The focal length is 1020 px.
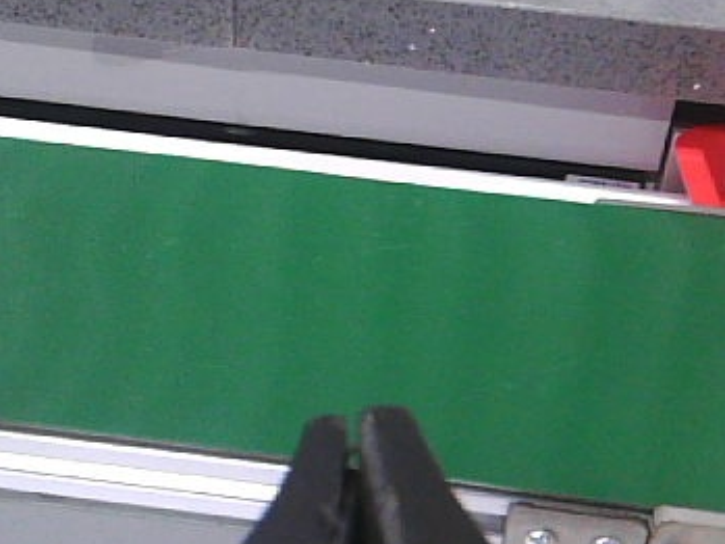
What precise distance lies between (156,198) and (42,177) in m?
0.04

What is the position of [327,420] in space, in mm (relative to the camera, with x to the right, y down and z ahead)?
(-4, 16, 112)

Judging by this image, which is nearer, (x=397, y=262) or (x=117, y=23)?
(x=397, y=262)

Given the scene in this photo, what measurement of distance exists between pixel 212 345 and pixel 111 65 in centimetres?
29.2

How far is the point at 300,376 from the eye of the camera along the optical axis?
11.21 inches

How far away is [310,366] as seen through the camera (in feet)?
0.95

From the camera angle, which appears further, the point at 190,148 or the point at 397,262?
the point at 190,148

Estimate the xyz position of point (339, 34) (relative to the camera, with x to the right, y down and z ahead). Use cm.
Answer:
(-1.1, -11.7, 49.7)

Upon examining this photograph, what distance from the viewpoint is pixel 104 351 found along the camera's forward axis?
0.29m

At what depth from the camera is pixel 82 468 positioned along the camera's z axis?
263 mm

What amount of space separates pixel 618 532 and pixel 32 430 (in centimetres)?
14.7

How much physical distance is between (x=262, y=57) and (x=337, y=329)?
256 millimetres

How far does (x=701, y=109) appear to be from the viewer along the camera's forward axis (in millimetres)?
506

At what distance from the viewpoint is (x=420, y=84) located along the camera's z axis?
0.52 metres

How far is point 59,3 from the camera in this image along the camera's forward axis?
50.8 centimetres

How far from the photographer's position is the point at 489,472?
25.9 centimetres

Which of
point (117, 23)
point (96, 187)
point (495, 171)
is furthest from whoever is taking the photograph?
point (495, 171)

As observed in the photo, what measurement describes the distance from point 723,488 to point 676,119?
295 millimetres

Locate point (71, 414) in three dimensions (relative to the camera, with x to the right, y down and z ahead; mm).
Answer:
(-75, 36, 266)

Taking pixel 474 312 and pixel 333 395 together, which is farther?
pixel 474 312

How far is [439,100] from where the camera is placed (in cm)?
52.7

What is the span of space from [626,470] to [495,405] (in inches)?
1.49

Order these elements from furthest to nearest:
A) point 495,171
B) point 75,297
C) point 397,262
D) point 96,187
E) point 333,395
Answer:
1. point 495,171
2. point 96,187
3. point 397,262
4. point 75,297
5. point 333,395
